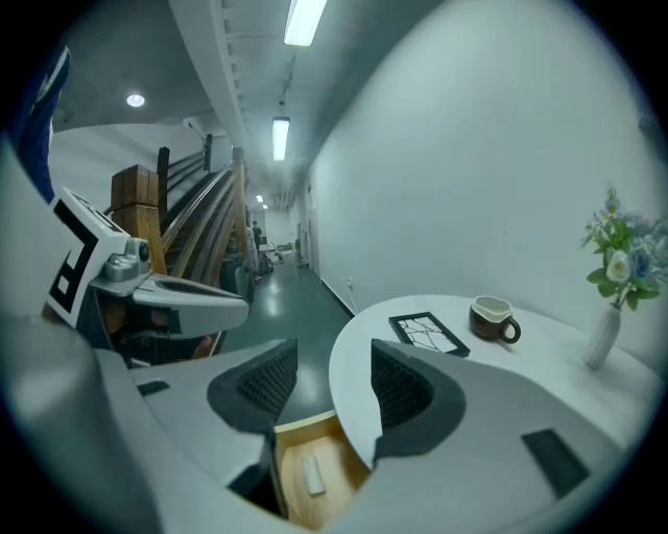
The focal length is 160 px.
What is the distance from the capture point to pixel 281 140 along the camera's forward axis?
177.2 cm

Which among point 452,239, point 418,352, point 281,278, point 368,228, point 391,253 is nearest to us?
point 418,352

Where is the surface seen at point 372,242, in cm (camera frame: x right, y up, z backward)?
(27.9, 16.8, -113.4)

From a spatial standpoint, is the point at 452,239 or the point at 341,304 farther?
the point at 341,304

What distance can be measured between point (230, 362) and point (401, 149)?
1.03 metres

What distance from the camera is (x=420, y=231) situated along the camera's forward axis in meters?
0.71

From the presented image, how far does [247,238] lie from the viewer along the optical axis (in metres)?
2.36

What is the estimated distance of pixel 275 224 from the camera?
402.1 cm

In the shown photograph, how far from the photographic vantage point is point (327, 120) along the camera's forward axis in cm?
167.3

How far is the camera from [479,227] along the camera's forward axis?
43.3 cm

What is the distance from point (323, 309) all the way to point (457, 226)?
165.8cm

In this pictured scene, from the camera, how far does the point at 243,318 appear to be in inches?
5.24

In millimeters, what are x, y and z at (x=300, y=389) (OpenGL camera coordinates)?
(-224, -817, -866)

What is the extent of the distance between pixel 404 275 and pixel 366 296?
0.51 m

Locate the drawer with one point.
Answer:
(304, 443)

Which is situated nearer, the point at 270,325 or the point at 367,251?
the point at 367,251

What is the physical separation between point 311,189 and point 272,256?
83.87 inches

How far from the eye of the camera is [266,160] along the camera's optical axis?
2.64 metres
